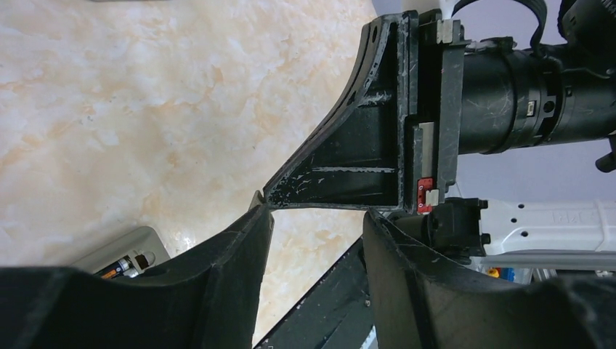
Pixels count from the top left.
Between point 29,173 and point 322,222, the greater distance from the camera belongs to point 322,222.
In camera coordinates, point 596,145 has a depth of 0.566 m.
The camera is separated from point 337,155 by 0.176 m.
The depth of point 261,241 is 0.137 m.
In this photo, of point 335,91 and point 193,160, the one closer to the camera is point 193,160.
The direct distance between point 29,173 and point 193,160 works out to 0.125 m.
